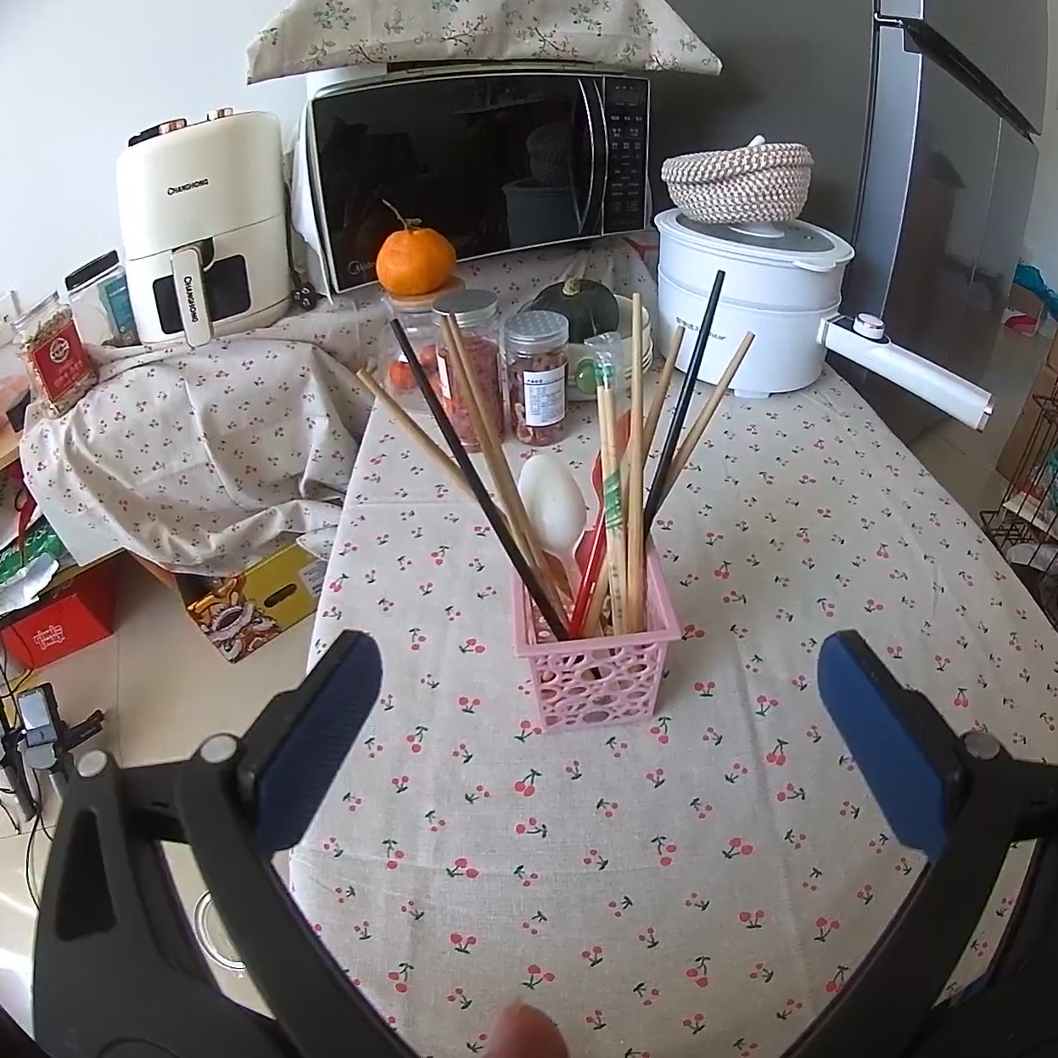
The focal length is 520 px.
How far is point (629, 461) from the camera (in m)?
0.258
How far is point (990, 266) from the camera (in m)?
0.803
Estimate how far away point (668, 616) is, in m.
0.241
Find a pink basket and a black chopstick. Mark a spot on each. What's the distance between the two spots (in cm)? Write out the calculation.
Pink basket: pixel (570, 696), depth: about 26.4 cm
Black chopstick: pixel (485, 496), depth: about 24.0 cm
Offset across the image: about 11.3 cm
Depth offset = 26.4 - 24.0 = 2.4 cm
Distance = sqrt(offset across the image^2 + depth offset^2) = sqrt(11.3^2 + 2.4^2) = 11.6 cm
